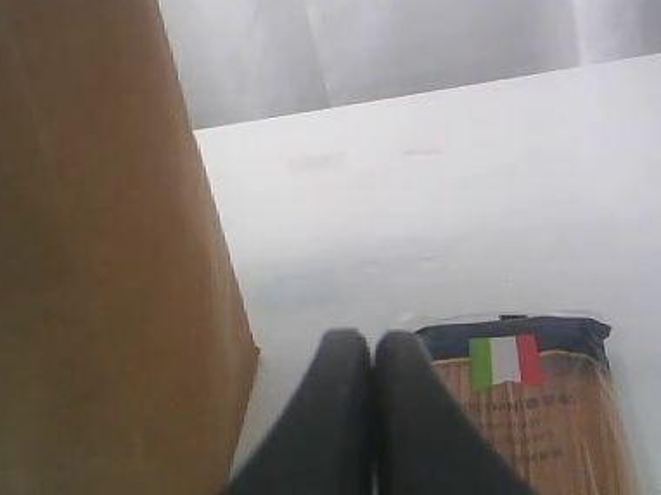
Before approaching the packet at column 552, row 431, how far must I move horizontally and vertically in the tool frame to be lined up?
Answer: 3.0in right; 5.5in down
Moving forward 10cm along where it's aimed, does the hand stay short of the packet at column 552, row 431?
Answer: Yes
